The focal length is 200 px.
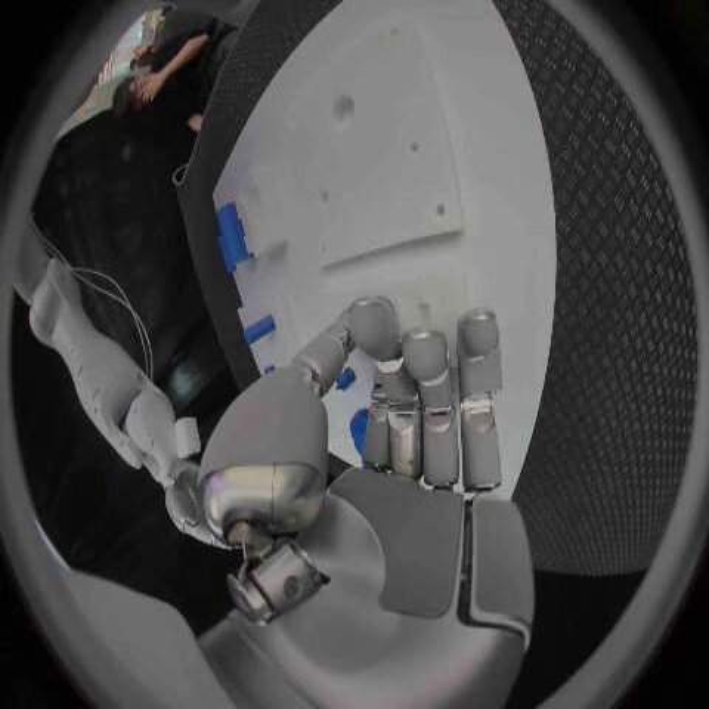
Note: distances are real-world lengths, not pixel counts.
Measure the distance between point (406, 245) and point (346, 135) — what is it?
0.07 metres

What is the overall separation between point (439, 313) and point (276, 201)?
6.51 inches

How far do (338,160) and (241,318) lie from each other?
0.904ft

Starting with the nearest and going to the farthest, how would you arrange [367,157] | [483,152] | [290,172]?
[483,152] < [367,157] < [290,172]

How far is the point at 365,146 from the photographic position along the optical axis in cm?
10.0

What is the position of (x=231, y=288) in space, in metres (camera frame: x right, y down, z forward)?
(-0.237, -0.098, 0.329)

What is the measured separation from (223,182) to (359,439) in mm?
336

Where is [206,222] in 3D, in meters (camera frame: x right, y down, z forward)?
(-0.305, -0.212, 0.307)

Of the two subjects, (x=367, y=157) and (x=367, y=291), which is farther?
(x=367, y=291)

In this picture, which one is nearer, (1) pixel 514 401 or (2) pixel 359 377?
(1) pixel 514 401

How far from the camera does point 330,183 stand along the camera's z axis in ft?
0.41

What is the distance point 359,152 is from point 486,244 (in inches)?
3.45

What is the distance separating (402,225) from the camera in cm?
10.8

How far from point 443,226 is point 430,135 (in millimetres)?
41

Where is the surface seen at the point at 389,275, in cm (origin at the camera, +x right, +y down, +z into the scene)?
(2.1, -4.2, 13.0)

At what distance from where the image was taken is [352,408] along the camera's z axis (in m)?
0.23

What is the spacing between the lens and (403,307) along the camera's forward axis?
130 mm

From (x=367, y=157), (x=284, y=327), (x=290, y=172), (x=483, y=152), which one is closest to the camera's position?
(x=483, y=152)

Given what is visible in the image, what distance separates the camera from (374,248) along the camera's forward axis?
0.13 metres

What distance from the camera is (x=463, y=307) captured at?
10.8 centimetres

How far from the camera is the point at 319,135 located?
4.42 inches

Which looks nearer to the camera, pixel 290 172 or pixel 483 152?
pixel 483 152

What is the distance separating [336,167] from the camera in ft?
0.38
